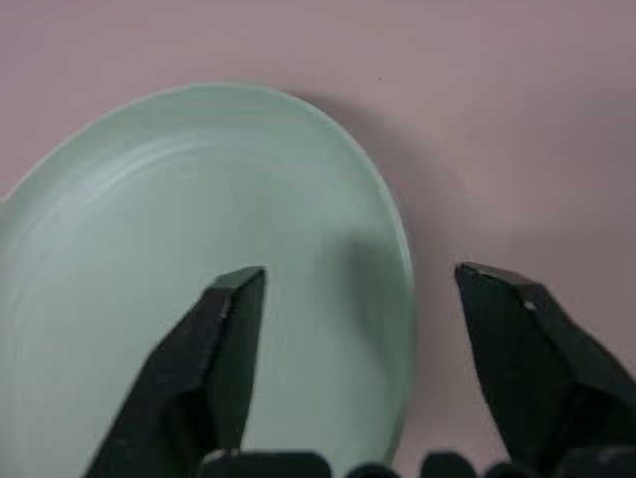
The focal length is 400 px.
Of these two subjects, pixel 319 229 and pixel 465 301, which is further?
pixel 319 229

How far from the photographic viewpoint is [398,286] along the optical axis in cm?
12.2

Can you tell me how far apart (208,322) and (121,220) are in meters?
0.128

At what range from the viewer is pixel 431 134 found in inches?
6.05

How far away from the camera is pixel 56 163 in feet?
0.568

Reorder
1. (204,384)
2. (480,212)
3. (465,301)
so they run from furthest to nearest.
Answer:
(480,212)
(465,301)
(204,384)

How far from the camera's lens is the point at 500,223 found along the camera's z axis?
135 millimetres

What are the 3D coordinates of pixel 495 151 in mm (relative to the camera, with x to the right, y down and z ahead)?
(65, -32, 146)

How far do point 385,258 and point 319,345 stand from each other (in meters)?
0.036

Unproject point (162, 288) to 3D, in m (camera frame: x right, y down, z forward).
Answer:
(-0.063, 0.020, 0.160)

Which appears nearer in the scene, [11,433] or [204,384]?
[204,384]

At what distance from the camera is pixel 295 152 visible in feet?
0.511

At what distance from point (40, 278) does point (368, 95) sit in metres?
0.169

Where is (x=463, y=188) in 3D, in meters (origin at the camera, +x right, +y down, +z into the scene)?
(0.052, -0.018, 0.143)

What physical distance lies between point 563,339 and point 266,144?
0.126m

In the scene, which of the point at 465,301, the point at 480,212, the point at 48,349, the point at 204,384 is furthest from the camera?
the point at 48,349

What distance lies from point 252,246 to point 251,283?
64 millimetres

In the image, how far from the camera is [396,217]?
4.98 inches

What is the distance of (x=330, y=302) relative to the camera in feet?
0.445

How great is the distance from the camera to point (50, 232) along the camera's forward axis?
0.601ft

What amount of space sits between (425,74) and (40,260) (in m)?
0.191

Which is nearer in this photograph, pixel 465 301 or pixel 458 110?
pixel 465 301

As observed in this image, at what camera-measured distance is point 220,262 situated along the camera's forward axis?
150 mm
